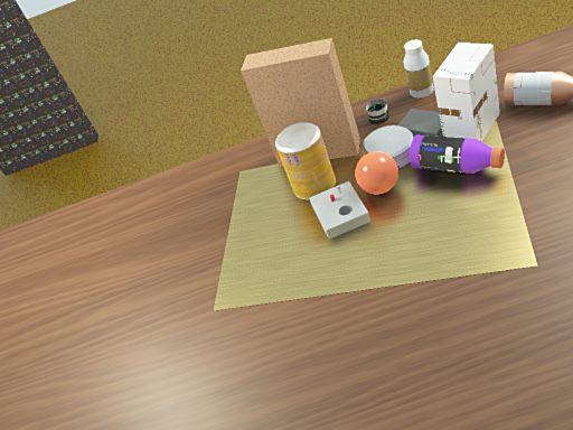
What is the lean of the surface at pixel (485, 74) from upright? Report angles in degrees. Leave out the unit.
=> 0
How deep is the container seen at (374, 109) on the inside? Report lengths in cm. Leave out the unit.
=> 2.3
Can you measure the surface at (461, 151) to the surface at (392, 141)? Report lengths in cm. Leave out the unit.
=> 12.8
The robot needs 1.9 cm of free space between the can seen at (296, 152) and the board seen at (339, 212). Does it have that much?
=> No.
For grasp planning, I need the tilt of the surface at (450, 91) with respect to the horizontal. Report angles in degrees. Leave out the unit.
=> 90
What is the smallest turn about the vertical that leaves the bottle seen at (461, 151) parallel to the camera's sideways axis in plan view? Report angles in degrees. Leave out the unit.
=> 28
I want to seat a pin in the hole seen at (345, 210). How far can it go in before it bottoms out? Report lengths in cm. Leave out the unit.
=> 1.3
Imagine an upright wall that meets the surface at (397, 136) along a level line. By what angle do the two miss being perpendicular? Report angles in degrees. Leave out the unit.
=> 0
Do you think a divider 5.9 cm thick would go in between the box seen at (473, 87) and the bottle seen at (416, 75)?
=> Yes.
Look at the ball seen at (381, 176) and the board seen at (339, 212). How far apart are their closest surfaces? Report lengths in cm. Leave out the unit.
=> 1.0
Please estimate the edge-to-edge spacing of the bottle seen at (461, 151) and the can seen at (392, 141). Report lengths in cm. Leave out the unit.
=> 1.1
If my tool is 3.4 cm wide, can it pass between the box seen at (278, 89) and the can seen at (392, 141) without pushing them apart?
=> No.
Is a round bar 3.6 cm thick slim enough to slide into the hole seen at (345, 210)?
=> No.
